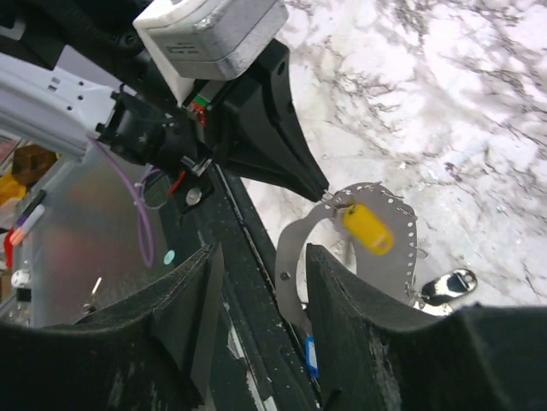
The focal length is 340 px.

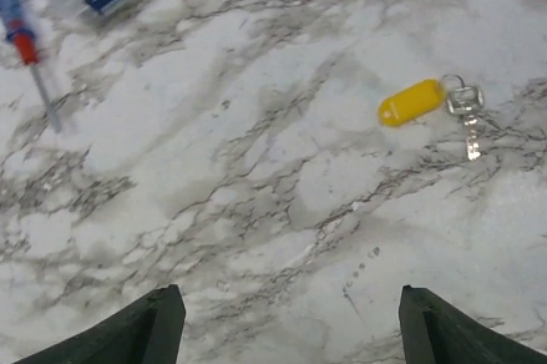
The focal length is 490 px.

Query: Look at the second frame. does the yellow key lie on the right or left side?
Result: right
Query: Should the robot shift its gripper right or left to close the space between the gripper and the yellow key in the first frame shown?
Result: right
